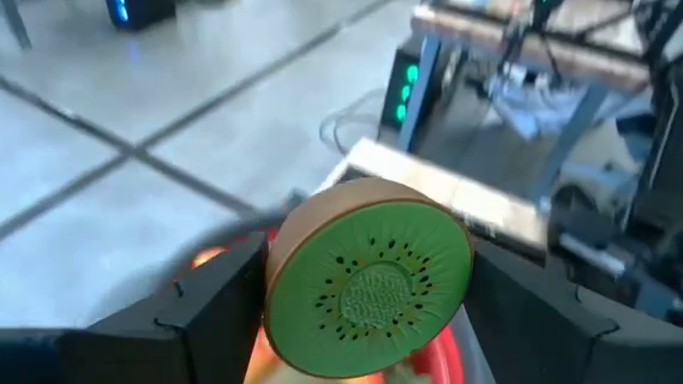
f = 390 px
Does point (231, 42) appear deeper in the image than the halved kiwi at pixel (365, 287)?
yep
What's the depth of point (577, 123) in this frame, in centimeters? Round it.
approx. 137 centimeters
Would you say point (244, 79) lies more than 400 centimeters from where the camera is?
nope
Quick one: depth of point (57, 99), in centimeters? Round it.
approx. 211 centimeters
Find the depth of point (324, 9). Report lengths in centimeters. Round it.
approx. 369 centimeters
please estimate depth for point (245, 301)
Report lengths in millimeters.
approx. 85 millimeters
